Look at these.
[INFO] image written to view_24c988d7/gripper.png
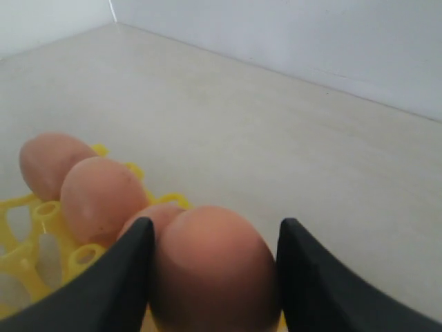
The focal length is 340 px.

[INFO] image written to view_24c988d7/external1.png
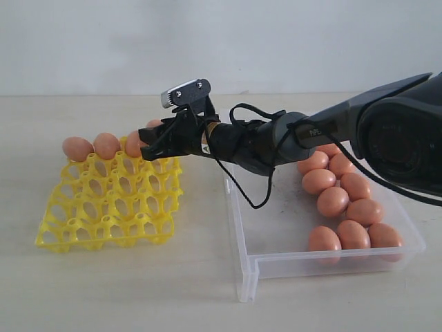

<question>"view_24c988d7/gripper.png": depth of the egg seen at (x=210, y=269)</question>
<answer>90 millimeters</answer>
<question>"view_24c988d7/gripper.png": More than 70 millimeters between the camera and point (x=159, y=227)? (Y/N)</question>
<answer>Y</answer>
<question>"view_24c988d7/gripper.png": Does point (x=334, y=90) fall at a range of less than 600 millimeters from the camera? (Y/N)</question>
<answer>Y</answer>
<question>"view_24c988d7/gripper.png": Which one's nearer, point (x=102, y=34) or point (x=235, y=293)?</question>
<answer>point (x=235, y=293)</answer>
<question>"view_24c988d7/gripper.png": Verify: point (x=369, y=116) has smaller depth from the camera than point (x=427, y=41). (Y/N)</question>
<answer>N</answer>
